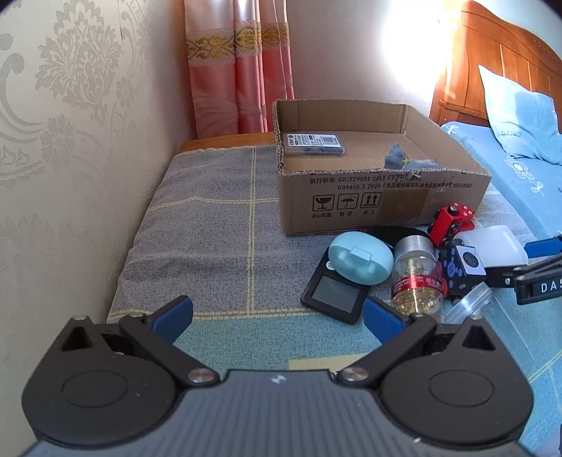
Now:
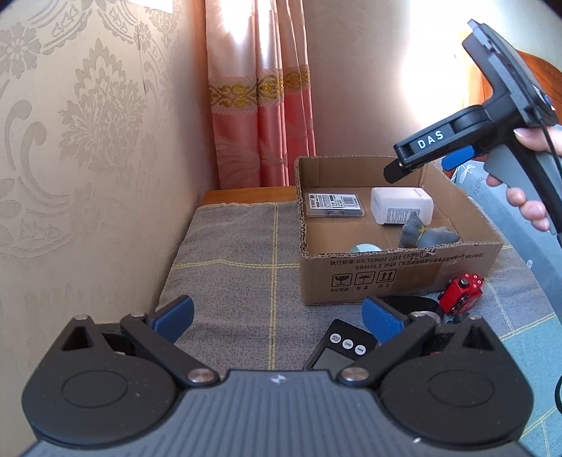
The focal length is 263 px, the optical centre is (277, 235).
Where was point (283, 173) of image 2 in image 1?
[262, 123]
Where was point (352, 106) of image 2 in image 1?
[333, 66]
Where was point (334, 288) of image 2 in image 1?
[315, 213]
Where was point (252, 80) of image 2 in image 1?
[229, 32]
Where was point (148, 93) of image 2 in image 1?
[125, 40]
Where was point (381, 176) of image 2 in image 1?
[362, 119]
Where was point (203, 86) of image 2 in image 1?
[180, 40]
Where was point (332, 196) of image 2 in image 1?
[311, 136]
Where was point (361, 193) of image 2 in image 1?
[341, 135]
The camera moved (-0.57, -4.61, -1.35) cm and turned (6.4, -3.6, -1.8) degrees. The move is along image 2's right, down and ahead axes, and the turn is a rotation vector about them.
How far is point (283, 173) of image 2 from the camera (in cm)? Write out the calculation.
Match in image 1: (262, 123)
Lens distortion: too large to triangulate
Depth: about 58.0 cm
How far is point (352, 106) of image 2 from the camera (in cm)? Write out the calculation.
Match in image 1: (333, 66)
Lens distortion: too large to triangulate
Depth: about 98.1 cm
